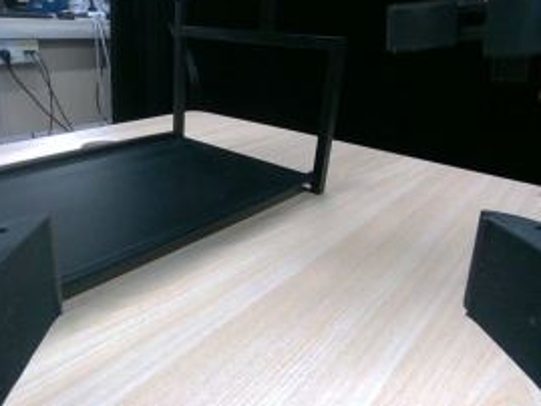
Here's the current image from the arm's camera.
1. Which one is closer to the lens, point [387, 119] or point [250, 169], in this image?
Point [250, 169].
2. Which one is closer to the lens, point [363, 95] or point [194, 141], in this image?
Point [194, 141].
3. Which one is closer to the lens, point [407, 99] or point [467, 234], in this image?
Point [467, 234].
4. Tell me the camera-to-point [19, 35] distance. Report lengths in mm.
Around 1509 mm.
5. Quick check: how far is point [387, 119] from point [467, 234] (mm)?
Around 836 mm.
